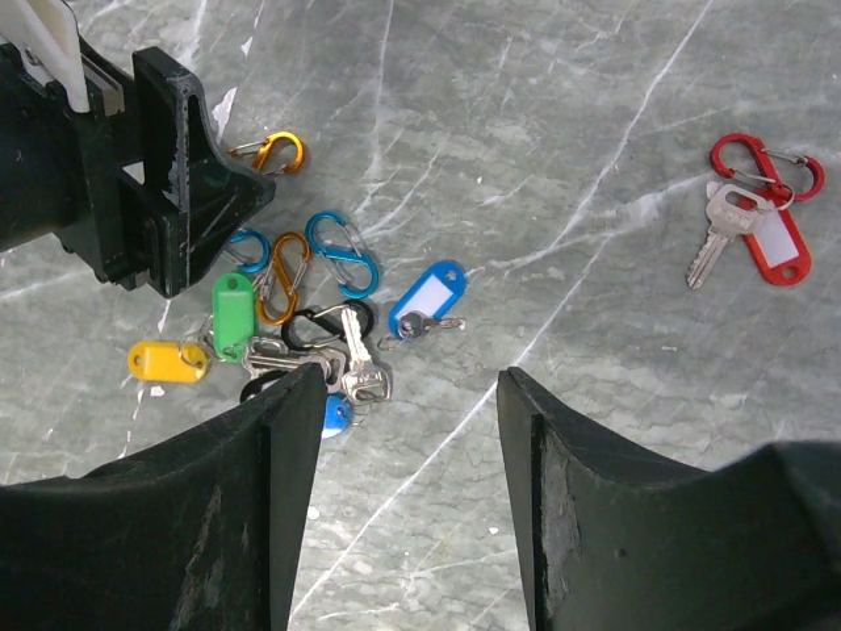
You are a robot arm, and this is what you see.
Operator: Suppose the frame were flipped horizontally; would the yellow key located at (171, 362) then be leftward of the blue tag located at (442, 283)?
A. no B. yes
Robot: A
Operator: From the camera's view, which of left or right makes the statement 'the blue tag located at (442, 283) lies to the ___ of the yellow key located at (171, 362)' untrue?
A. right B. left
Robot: B
